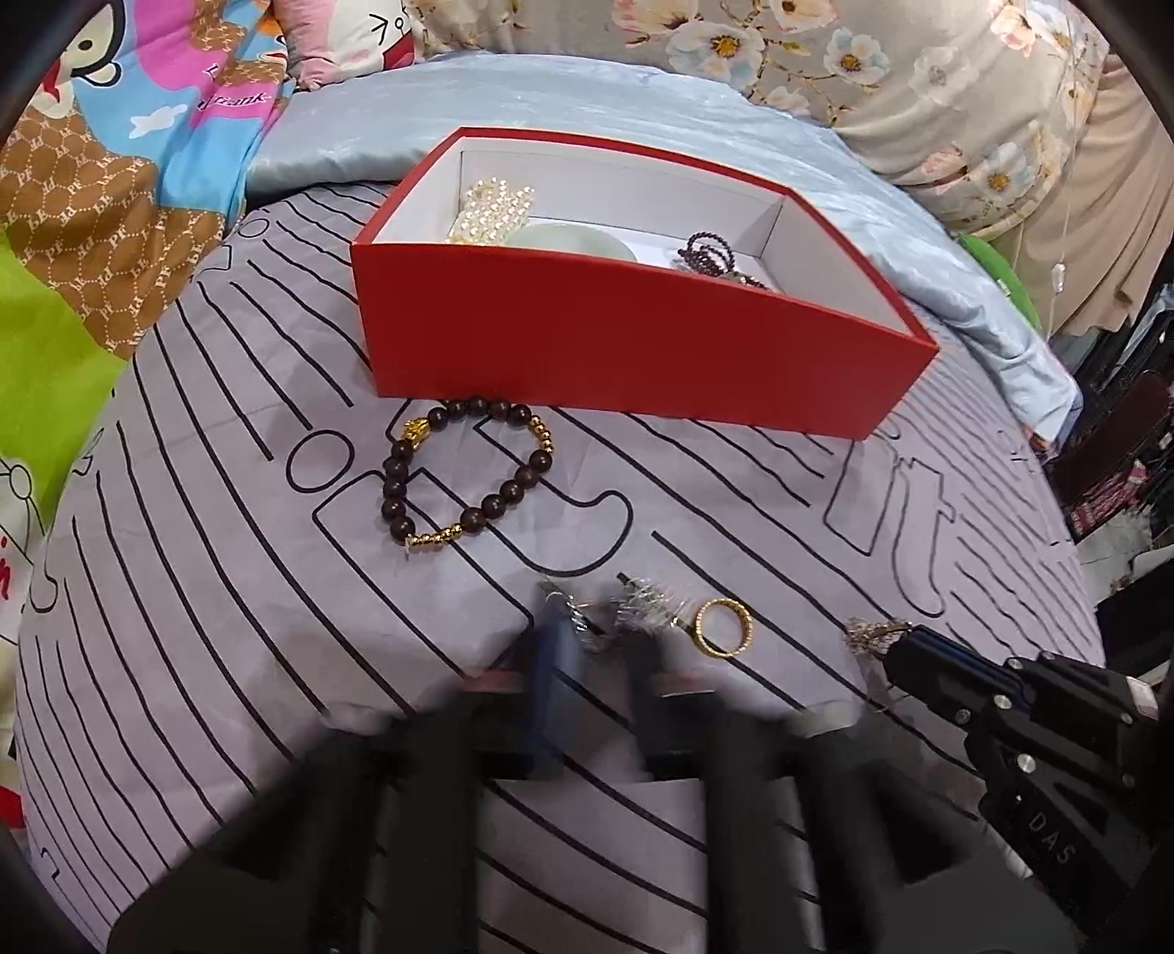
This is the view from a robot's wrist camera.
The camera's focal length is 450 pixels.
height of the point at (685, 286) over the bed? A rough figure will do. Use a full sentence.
Relative to the bed, the height of the point at (685, 286) is 61mm.
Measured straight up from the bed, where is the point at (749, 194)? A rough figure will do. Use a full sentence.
Measured up from the bed, the point at (749, 194) is at 43mm.
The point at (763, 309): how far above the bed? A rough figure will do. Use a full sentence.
The point at (763, 309) is 58mm above the bed.
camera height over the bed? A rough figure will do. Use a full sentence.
The camera is 129mm above the bed.
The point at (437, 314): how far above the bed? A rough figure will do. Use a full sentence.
The point at (437, 314) is 39mm above the bed.
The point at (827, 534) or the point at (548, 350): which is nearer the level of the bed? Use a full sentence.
The one that's lower is the point at (827, 534).
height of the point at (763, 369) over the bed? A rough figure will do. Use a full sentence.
The point at (763, 369) is 33mm above the bed.
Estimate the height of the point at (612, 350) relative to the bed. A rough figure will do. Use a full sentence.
The point at (612, 350) is 30mm above the bed.
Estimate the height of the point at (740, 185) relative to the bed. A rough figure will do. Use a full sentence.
Relative to the bed, the height of the point at (740, 185) is 48mm.
